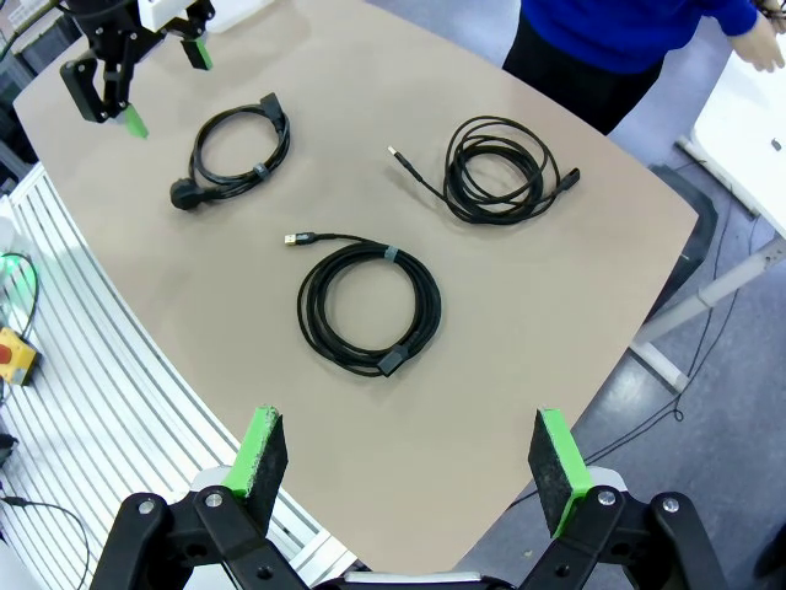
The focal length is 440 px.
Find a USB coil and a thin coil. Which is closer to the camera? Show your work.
USB coil: pixel (370, 306), depth ≈ 47.6 cm
Thin coil: pixel (498, 167), depth ≈ 52.7 cm
Depths: 47.6 < 52.7
Closer: USB coil
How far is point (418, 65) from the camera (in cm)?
58.8
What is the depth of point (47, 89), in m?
0.644
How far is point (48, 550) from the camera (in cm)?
51.1
